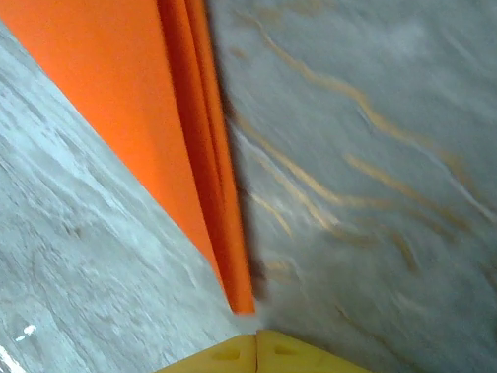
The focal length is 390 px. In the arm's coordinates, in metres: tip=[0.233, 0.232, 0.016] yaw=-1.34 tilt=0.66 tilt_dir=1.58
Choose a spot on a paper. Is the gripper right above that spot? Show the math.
Paper: at (114, 88)
Going straight down, the gripper lands at: (264, 345)
Error right in the picture ≈ -0.043 m
Error up in the picture ≈ 0.061 m
Picture right, in the arm's axes = (cos(yaw), sin(yaw)) = (cos(-1.34), sin(-1.34)) = (0.229, -0.973)
Picture up, in the arm's axes = (-sin(yaw), cos(yaw)) = (0.973, 0.229)
Move = error right × picture right + error up × picture up = -0.043 × (0.229, -0.973) + 0.061 × (0.973, 0.229) = (0.050, 0.056) m
Target = tip + move = (0.233, 0.232) + (0.050, 0.056) = (0.283, 0.288) m
Length of the move = √(0.050² + 0.056²) = 0.075 m
Lined up (within 0.02 m)? 0.075 ≥ 0.02, so no
